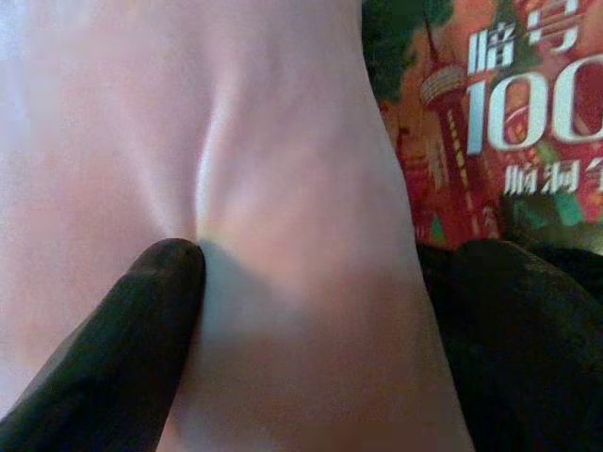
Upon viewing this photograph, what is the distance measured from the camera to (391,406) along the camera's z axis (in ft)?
0.275

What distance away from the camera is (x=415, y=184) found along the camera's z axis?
15.9 cm

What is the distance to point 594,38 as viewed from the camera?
0.354 feet

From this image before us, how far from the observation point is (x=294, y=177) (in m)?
0.097

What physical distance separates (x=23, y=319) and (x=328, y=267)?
78 mm

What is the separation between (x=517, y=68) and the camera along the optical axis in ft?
0.407

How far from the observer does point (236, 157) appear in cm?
10.0

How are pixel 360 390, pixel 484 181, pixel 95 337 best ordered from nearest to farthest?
pixel 95 337, pixel 360 390, pixel 484 181

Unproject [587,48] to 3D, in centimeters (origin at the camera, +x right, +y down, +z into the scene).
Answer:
(8.3, -5.1, 10.9)

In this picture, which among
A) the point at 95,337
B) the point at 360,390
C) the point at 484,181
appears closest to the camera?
the point at 95,337

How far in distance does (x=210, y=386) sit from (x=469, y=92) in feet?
0.424

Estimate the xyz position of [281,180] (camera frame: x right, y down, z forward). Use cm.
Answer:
(-0.5, -1.1, 9.7)

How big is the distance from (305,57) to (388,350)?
0.254ft

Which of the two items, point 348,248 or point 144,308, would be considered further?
point 348,248

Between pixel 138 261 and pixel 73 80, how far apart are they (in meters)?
0.060

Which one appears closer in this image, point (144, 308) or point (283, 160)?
point (144, 308)

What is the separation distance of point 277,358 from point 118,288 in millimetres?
37

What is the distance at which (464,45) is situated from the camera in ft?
0.457

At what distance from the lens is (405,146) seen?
0.163 m

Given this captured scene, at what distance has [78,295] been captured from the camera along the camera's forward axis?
0.318ft

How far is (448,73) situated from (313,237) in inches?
3.82

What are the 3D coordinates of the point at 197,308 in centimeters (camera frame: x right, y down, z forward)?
(-2.4, 2.0, 9.0)
